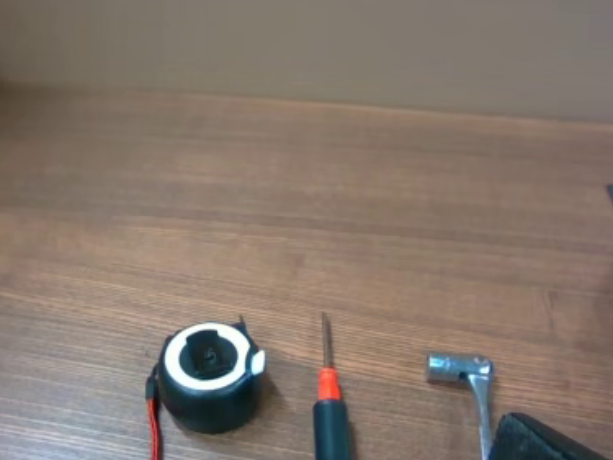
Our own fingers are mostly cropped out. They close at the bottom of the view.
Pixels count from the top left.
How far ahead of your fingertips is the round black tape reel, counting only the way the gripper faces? 5.9 inches
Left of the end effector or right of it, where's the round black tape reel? left
